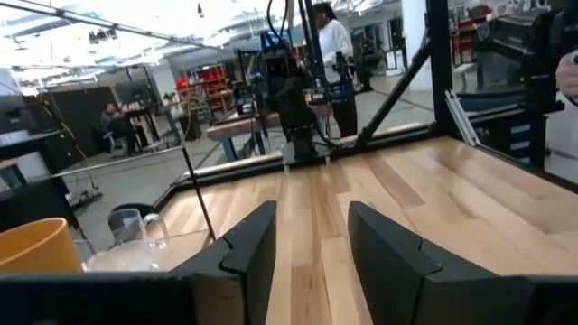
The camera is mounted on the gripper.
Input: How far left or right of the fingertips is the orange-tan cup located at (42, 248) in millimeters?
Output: Left: 199 millimetres.
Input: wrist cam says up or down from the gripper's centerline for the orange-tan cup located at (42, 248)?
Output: Down.
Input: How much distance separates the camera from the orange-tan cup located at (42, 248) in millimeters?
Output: Roughly 219 millimetres.
